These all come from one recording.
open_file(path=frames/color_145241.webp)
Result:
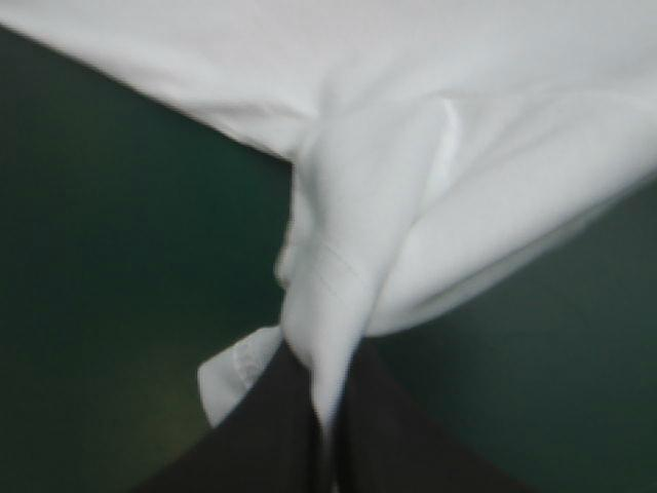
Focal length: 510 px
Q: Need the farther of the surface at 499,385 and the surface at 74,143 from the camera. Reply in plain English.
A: Between the surface at 74,143 and the surface at 499,385, the one that lies farther from the camera is the surface at 74,143.
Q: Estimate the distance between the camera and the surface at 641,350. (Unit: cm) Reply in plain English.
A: In camera coordinates, the surface at 641,350 has a depth of 23.8cm.
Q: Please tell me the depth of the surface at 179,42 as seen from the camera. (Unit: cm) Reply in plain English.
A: The surface at 179,42 has a depth from the camera of 28.4cm.
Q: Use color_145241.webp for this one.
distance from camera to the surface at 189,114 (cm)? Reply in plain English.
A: Measured from the camera, the surface at 189,114 is 28.3cm away.
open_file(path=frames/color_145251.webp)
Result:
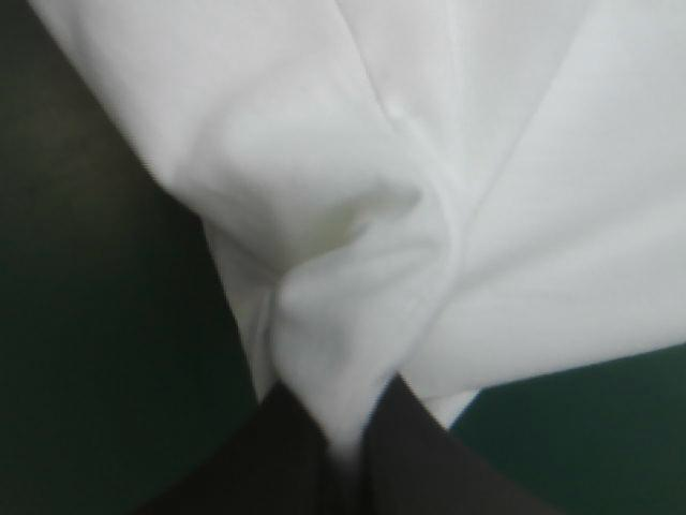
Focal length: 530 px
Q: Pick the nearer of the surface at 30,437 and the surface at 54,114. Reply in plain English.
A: Of the surface at 30,437 and the surface at 54,114, the shallower in depth is the surface at 54,114.
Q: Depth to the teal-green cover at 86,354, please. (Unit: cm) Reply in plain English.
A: From the viewpoint of this photo, the teal-green cover at 86,354 is 15.9cm away.
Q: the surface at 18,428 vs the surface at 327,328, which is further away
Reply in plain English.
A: Between the surface at 18,428 and the surface at 327,328, the greater distance from the camera belongs to the surface at 18,428.
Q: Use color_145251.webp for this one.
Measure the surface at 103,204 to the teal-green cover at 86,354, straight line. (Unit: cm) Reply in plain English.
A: The vector from the surface at 103,204 to the teal-green cover at 86,354 has a length of 4.9cm.
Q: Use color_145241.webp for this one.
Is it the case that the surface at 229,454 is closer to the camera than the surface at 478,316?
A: Yes.
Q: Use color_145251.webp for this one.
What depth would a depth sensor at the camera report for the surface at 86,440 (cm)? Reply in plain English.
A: The surface at 86,440 appears at a camera distance of 17.2cm.
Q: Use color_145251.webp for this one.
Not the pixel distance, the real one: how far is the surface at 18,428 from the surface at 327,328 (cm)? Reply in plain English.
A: The surface at 327,328 lies at a distance from the surface at 18,428 of about 12.3cm.
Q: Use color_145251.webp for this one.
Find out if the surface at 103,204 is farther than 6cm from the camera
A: Yes.
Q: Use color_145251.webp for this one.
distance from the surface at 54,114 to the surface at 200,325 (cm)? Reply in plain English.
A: The surface at 54,114 and the surface at 200,325 are 6.9cm apart.
